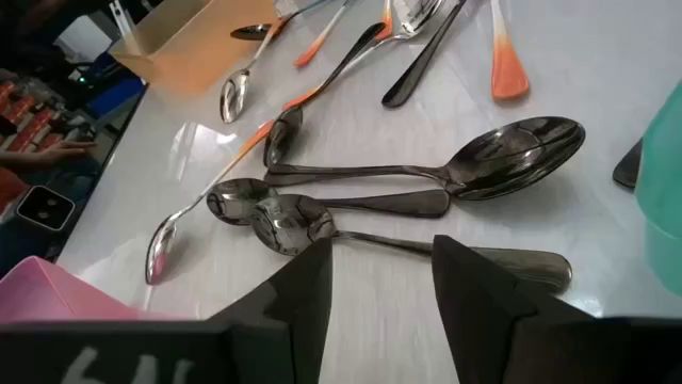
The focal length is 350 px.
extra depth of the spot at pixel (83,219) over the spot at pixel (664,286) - 0.278 m
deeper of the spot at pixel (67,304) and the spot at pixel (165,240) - the spot at pixel (165,240)
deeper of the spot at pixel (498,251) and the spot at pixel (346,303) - the spot at pixel (346,303)
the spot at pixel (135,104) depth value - 0.590 m
